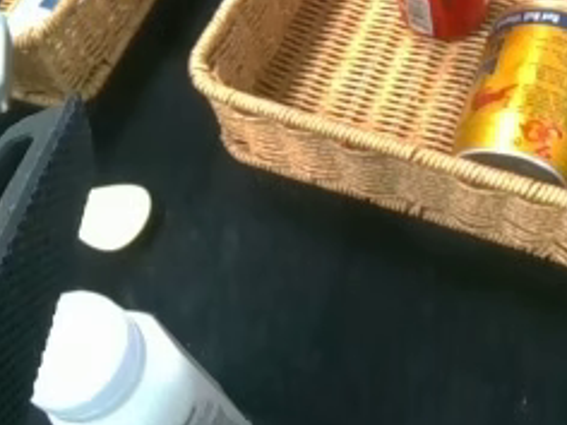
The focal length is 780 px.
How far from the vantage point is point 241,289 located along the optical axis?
16.49 inches

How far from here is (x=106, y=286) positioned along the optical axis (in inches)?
17.18

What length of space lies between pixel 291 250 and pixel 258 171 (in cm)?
5.5

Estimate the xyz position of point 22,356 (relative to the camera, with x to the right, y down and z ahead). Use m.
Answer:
(-0.033, 0.018, 0.102)

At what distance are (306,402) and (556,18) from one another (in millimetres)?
223

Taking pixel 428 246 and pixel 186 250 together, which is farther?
pixel 186 250

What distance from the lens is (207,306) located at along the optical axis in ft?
1.373

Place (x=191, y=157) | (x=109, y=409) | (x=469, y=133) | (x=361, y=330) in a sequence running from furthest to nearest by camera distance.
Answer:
(x=191, y=157) → (x=361, y=330) → (x=469, y=133) → (x=109, y=409)

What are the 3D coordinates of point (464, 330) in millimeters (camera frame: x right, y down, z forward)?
(90, 58, 384)

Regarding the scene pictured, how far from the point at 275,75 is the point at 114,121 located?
0.105 meters

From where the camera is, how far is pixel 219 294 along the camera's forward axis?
421 mm

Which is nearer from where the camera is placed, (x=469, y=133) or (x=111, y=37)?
(x=469, y=133)

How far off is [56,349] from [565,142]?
23.6 centimetres

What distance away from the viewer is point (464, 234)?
1.333 ft

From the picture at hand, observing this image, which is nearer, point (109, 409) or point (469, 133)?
point (109, 409)

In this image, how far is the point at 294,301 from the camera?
0.410 meters

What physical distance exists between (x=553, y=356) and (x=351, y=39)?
22.3 cm

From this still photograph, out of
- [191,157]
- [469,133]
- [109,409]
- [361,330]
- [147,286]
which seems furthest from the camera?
[191,157]

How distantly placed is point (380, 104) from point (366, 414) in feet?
0.576

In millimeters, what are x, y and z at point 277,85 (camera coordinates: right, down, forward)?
(-3, -77, 468)

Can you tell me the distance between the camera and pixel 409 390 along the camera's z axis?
376 millimetres

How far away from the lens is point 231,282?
0.422 m

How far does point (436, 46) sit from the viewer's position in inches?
18.14
